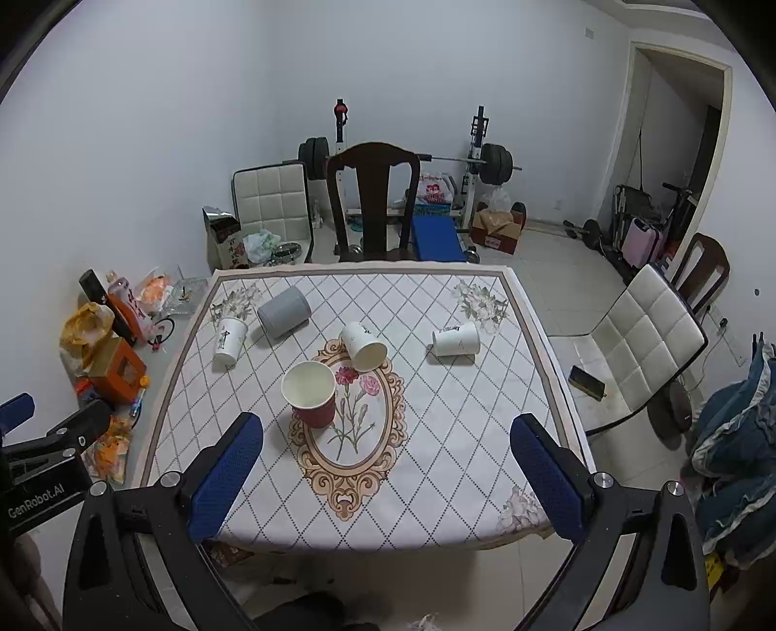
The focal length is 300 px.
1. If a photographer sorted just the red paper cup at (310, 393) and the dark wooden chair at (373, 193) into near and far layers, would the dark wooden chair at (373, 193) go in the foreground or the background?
The background
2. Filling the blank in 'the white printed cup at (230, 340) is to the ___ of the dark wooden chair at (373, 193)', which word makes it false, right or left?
Right
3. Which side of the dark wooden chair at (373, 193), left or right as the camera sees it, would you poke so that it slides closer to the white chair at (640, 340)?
Left
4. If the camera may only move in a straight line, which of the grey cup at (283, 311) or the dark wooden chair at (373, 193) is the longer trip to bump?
The dark wooden chair
